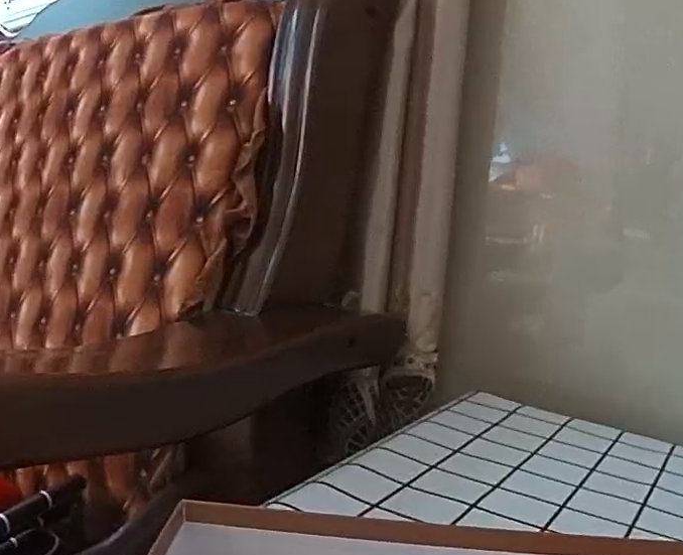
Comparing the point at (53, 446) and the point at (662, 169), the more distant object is the point at (662, 169).
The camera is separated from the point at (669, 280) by sixty-two centimetres.
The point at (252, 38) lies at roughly sixty-four centimetres from the camera.
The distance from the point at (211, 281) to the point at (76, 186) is twenty-one centimetres.
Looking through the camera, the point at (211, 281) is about sixty-one centimetres away.
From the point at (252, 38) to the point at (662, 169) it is thirty-seven centimetres.
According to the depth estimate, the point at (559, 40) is sixty-seven centimetres from the camera.
